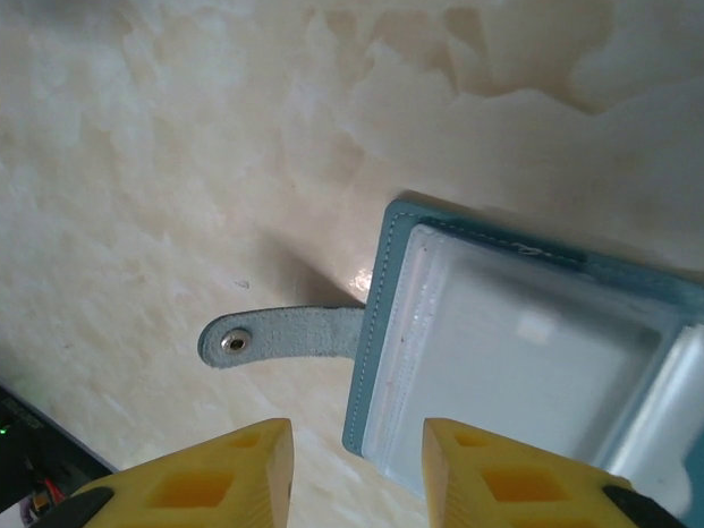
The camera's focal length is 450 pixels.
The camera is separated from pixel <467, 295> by 0.128 meters.
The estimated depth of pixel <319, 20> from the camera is 0.134 meters.
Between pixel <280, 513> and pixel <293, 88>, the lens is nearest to pixel <280, 513>.
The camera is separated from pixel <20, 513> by 0.380 meters.
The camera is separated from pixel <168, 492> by 0.068 meters.
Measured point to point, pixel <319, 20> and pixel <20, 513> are 0.469 meters apart.
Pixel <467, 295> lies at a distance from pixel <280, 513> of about 0.075 meters.
